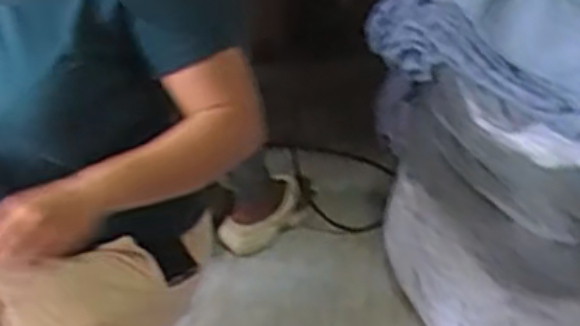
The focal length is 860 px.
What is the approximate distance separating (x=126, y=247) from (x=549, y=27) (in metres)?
0.750

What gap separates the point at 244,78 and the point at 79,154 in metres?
0.240

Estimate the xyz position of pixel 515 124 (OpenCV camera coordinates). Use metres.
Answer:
(0.372, -0.062, 1.417)

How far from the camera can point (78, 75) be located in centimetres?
101.1

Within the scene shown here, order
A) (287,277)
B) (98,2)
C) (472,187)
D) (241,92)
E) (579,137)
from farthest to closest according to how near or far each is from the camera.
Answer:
(287,277)
(472,187)
(579,137)
(241,92)
(98,2)

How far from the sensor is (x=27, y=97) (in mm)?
1025

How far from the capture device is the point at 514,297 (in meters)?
1.545

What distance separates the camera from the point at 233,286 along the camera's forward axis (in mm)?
1949

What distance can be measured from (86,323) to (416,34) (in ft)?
2.768

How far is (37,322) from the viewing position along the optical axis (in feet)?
3.679

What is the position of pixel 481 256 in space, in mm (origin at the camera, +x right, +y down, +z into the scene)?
(349, 171, 1563)

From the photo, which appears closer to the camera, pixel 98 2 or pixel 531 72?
pixel 98 2

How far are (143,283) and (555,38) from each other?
2.506 ft

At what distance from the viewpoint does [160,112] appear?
108.5 centimetres

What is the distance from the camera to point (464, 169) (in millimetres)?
1589

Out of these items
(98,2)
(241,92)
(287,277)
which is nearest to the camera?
(98,2)

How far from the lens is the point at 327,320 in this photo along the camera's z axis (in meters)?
1.746

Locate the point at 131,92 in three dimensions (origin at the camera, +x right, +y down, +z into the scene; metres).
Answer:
(-0.192, -0.085, 1.050)

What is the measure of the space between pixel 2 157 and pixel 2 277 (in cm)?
19.3

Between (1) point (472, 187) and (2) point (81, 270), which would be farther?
(1) point (472, 187)

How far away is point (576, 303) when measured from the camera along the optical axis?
156.5 centimetres

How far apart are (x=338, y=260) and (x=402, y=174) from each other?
29.4 cm

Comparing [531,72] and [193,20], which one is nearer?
[193,20]
